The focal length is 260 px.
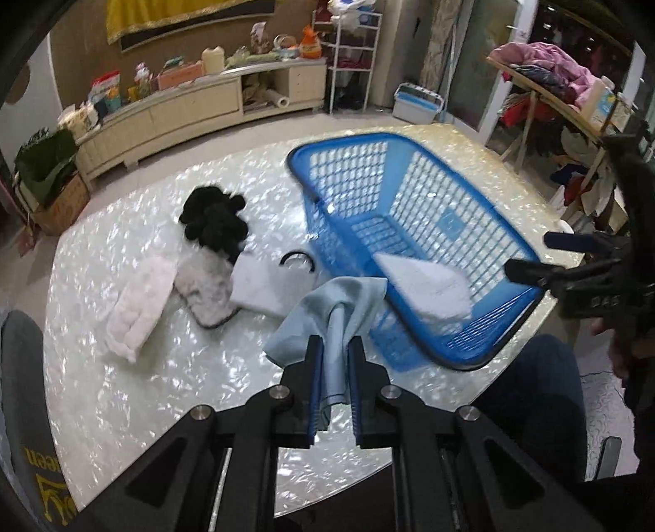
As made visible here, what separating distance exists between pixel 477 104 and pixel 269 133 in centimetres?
165.0

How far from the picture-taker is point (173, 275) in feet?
0.919

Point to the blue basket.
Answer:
[488, 359]

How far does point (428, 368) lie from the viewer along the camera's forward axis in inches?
10.23

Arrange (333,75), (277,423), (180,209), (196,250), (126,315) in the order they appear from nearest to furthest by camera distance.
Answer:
(277,423) < (126,315) < (196,250) < (180,209) < (333,75)

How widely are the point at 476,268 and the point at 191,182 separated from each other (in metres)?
0.491

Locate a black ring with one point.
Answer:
(298, 261)

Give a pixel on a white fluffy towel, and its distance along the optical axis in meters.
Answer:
(138, 305), 0.254 meters

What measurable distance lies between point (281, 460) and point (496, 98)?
2230 mm

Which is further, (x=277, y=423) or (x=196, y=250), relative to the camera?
(x=196, y=250)

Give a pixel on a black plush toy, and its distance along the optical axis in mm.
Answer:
(213, 219), 306 mm

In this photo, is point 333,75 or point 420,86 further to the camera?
point 420,86

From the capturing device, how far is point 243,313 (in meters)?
0.284

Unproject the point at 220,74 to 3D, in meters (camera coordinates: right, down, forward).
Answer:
(-0.617, -1.098, 1.059)

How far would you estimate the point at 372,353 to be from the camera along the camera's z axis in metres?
0.265

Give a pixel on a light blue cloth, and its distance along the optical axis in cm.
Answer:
(330, 313), 12.4 cm

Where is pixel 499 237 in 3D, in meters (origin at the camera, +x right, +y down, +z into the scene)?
(0.184, -0.033, 0.228)

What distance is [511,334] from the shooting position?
0.149 metres

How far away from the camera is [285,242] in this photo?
34.9cm

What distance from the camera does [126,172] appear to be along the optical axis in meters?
1.148

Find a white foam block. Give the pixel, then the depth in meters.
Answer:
(263, 284), 0.275 meters

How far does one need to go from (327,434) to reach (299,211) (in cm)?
30.6

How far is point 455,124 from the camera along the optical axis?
173.3cm
